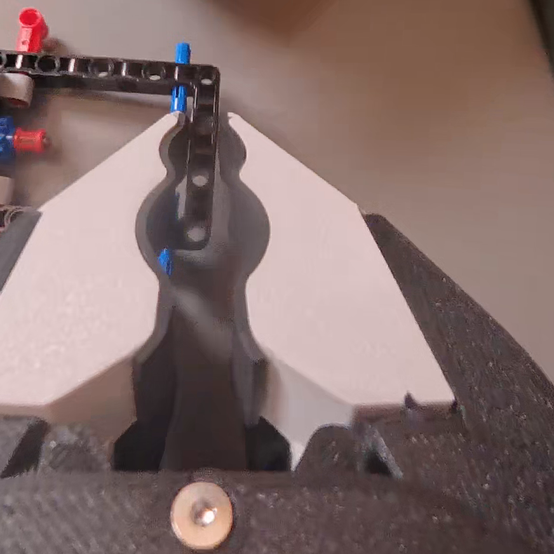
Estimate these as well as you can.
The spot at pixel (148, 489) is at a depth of 0.057 meters.
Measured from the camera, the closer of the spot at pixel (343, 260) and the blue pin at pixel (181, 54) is the spot at pixel (343, 260).
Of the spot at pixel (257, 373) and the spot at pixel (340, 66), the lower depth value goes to the spot at pixel (257, 373).
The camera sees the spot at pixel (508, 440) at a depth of 0.071 meters.
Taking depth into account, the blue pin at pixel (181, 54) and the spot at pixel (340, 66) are 0.064 meters apart.
